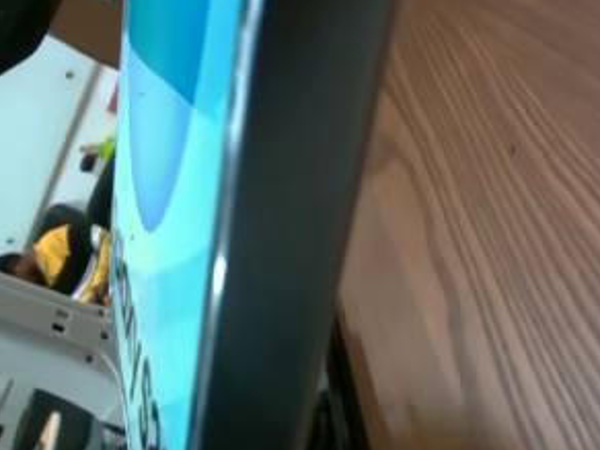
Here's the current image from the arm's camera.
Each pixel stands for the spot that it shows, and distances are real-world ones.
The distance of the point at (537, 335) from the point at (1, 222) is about 2.72 m.
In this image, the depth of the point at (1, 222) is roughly 2.71 m.
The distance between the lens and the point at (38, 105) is 2.54 m.
